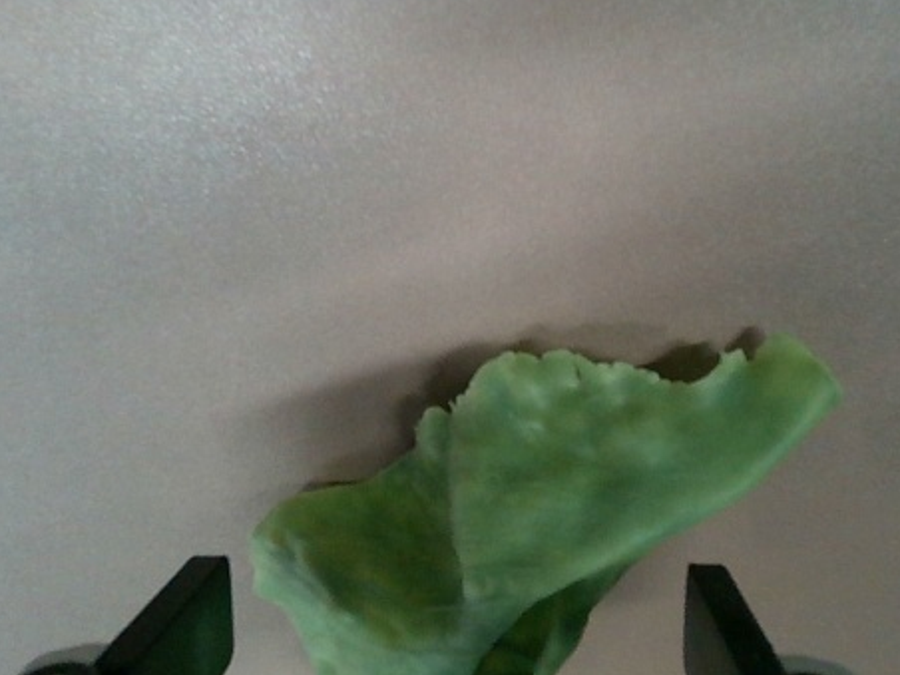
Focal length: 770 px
Operator: So is the green lettuce at pixel (522,530) left of the fingers, or right of them? Return JSON.
Robot: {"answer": "right"}
Operator: vertical offset, wrist-cam image, gripper line to the green lettuce at pixel (522,530)
Give it in cm. Return JSON. Positive means down.
Robot: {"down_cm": -2.7}
Operator: What's the z-distance of the green lettuce at pixel (522,530) from the camera in cm? Return JSON.
Robot: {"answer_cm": 13.2}
